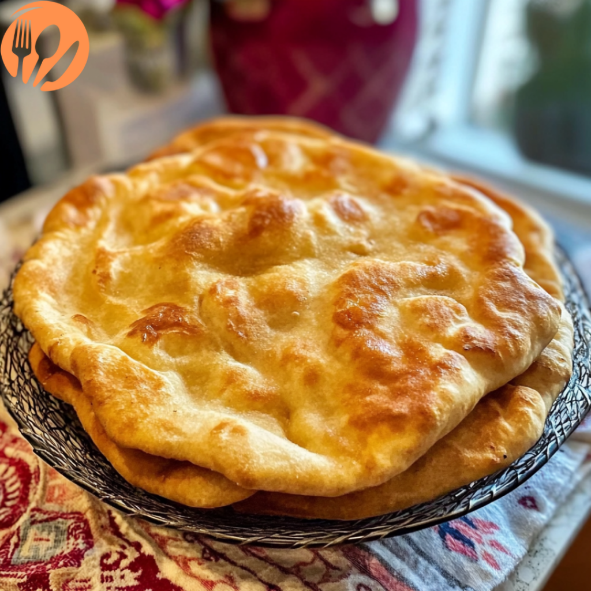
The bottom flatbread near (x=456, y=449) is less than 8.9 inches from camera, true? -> no
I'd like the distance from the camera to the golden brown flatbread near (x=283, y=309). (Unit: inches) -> 17.1 inches
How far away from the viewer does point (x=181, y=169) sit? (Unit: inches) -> 20.4 inches
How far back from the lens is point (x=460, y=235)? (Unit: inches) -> 18.6 inches
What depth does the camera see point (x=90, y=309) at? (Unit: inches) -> 17.5 inches
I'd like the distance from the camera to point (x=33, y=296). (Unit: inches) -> 17.3 inches
